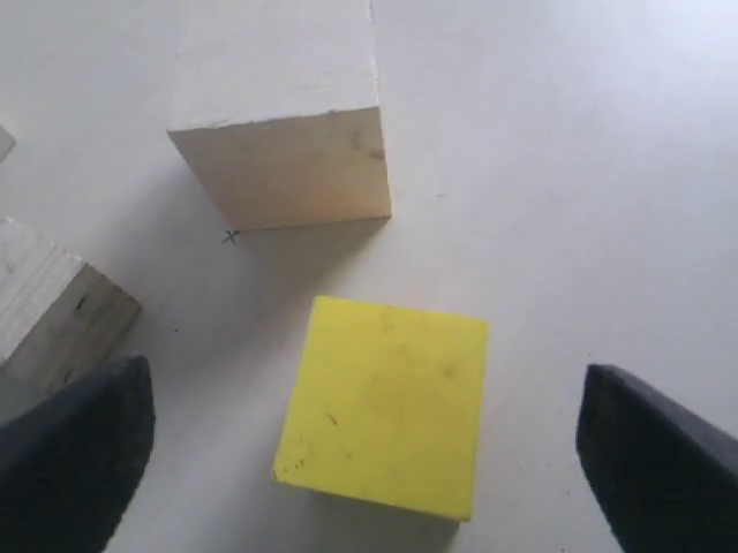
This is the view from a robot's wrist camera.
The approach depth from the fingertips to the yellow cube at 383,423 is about 3.8 cm.
